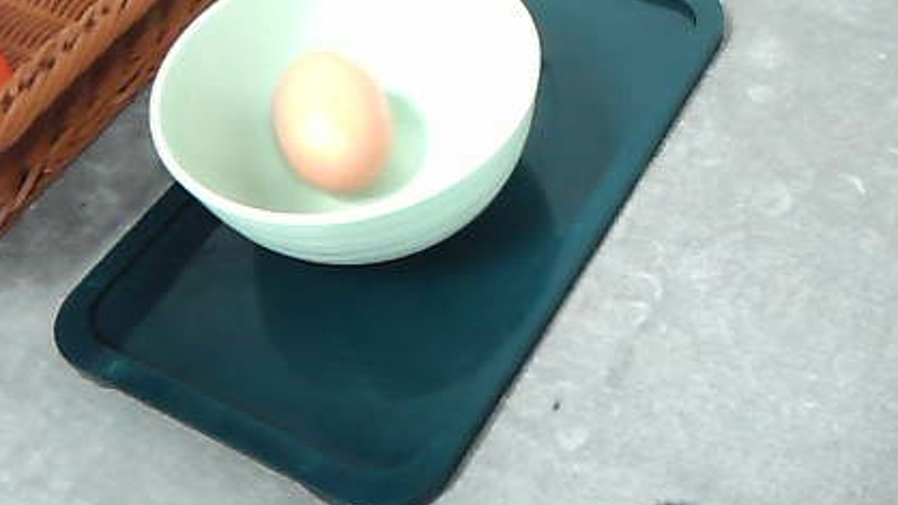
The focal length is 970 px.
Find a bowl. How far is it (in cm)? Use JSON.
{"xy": [426, 20], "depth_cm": 38.0}
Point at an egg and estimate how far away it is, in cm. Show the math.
Location: (329, 114)
Edges: (273, 92), (390, 151)
Span in the image = √((390 - 273)² + (151 - 92)²) = 131 px
Physical span ≈ 4.9 cm
Depth = focal length × physical span / span in the image = 970 × 4.9 / 131 = 36.3 cm
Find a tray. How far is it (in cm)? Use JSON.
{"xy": [359, 379], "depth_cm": 33.5}
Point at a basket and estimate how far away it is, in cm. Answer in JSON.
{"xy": [39, 121], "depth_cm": 36.8}
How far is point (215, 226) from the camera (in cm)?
37.9
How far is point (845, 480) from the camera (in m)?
0.306
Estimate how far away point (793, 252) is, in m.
0.354
